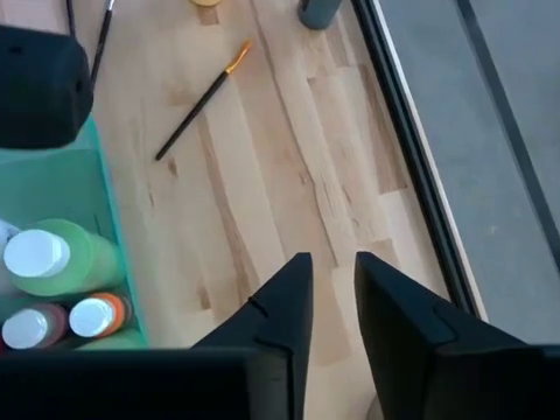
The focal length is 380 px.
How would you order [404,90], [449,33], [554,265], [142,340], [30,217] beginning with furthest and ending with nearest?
[449,33] > [554,265] > [404,90] > [30,217] > [142,340]

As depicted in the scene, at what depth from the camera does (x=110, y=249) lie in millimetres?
319

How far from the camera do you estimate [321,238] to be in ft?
1.418

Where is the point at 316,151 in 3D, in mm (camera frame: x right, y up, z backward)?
(45, 70, -453)

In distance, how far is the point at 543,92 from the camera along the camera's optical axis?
168.1 cm

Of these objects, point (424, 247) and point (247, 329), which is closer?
point (247, 329)

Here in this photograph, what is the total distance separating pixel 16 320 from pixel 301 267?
0.264 m

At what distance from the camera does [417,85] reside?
5.003 feet

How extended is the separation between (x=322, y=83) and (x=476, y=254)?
1228mm

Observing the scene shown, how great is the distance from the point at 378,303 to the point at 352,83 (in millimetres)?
443

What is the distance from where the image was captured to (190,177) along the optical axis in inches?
16.42

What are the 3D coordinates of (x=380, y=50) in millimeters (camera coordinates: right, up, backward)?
(131, 206, -481)

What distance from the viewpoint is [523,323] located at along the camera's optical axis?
4.612ft

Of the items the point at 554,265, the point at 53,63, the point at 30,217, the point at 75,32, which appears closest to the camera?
the point at 53,63

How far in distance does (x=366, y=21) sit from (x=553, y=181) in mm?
1557

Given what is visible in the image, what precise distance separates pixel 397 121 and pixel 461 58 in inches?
56.09

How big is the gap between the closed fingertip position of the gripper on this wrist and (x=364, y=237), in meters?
0.345

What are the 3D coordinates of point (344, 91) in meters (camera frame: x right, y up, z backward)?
(0.083, 0.150, -0.477)

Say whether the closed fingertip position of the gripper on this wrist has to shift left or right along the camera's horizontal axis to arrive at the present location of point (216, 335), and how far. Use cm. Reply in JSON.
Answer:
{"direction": "left", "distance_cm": 2.9}

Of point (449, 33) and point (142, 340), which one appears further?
point (449, 33)

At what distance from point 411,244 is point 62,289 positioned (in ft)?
1.181

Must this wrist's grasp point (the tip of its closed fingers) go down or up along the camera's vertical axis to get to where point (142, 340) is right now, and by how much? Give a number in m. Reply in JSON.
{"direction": "down", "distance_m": 0.094}

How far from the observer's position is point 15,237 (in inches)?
8.86

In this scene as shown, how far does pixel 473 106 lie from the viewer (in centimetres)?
157.1

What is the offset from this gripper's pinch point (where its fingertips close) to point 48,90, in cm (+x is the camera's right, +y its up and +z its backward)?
(-11.3, 6.7, -5.3)

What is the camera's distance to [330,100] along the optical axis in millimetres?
470
